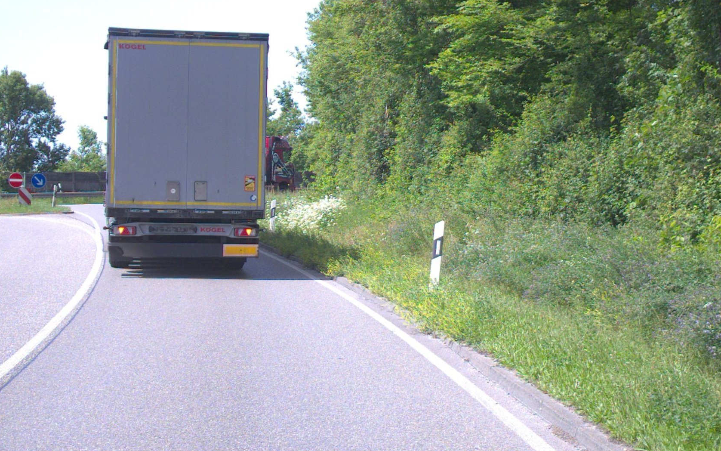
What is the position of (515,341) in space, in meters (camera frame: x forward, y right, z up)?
(13.38, 1.40, -1.05)

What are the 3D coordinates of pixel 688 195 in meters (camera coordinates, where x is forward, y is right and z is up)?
(18.84, 4.19, 0.38)

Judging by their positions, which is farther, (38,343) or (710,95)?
(710,95)

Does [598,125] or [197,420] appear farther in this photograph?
[598,125]

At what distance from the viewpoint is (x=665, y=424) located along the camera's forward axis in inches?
333

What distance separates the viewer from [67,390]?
36.0ft

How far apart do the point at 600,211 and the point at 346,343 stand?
334 inches

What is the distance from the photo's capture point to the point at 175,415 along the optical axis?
9874 mm

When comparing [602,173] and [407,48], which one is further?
[407,48]

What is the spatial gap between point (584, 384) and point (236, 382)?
2.80m

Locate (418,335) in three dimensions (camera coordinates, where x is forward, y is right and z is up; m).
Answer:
(15.61, 0.61, -1.15)

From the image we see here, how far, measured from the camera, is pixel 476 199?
1251 inches

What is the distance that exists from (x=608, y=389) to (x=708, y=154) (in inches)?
343

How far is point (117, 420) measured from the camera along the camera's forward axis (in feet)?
31.7

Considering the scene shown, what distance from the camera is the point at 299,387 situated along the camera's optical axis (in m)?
11.3

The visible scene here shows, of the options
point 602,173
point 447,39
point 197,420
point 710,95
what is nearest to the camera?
point 197,420

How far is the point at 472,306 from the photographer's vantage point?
16203 millimetres

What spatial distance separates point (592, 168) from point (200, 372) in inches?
525

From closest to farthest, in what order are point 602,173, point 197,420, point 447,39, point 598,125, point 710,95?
point 197,420 < point 710,95 < point 602,173 < point 598,125 < point 447,39

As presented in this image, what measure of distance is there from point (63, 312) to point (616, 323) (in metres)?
6.48

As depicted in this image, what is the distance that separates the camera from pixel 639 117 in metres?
22.2

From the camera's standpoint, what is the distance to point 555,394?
1023cm

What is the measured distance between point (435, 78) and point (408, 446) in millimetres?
30996
